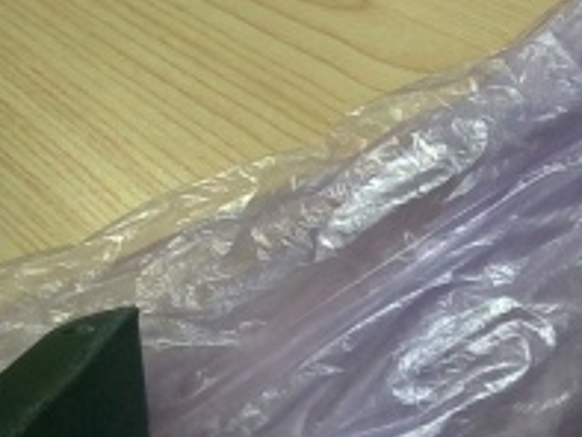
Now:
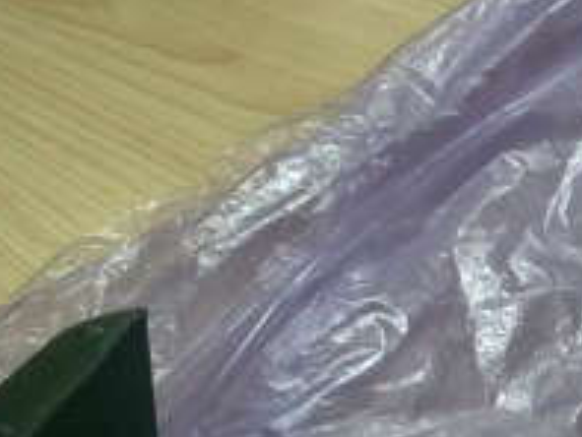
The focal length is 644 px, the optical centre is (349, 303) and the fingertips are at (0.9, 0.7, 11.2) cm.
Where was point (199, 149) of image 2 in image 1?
[335, 105]
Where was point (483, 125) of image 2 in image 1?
out of view
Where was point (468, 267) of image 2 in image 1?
out of view
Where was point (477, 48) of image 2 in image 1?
out of view
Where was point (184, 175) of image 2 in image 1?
[319, 134]
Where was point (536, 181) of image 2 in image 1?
out of view
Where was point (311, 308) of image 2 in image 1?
[444, 308]
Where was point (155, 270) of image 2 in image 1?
[266, 240]
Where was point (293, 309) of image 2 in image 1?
[422, 307]
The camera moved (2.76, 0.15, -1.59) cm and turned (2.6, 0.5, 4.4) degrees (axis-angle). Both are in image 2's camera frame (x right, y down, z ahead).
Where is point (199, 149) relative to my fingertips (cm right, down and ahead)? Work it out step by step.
Same point in image 1: (335, 105)
Lens distortion: small
Without the rotation = (335, 105) rotated by (-2.6, -0.5, -4.4) degrees = (316, 138)
Parallax in x = 316 - 199 = 117 px
Pixels from centre = 316 - 349 = -33 px
Depth = (focal length × move right - pixels from centre × move ahead) / parallax = (644 × 2.76 - (-33) × (-1.59)) / 117 = (1777.44 - 52.47) / 117 = 1724.97 / 117 = 14.7 cm
Right of the camera = (x - centre x) × depth / focal length = (199 - 349) × 14.7 / 644 = -3.4 cm
Down from the camera = (y - centre y) × depth / focal length = (149 - 303) × 14.7 / 644 = -3.5 cm
From the fingertips = (right, down, depth) - fingertips = (-3.4, -3.5, 14.7) - (0.9, 0.7, 11.2) = (-4.3, -4.2, 3.5) cm
Would the fingertips close on that exact spot? no
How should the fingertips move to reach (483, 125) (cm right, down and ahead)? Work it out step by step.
Same point in image 1: out of view, so can't triangulate
Estimated depth ≈ 15.3 cm
Right of the camera = (x - centre x) × depth / focal length = (483 - 349) × 15.3 / 644 = 3.2 cm
Down from the camera = (y - centre y) × depth / focal length = (125 - 303) × 15.3 / 644 = -4.2 cm
From the fingertips = (right, down, depth) - fingertips = (3.2, -4.2, 15.3) - (0.9, 0.7, 11.2) = (2.3, -4.9, 4.1) cm
Would the fingertips close on that exact spot? no
